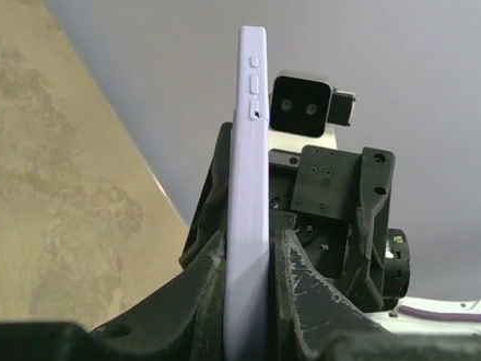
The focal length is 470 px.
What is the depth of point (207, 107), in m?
0.758
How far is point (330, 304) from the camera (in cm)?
8.9
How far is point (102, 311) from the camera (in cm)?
52.4
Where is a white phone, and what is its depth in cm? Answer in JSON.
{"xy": [248, 175], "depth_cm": 14.7}
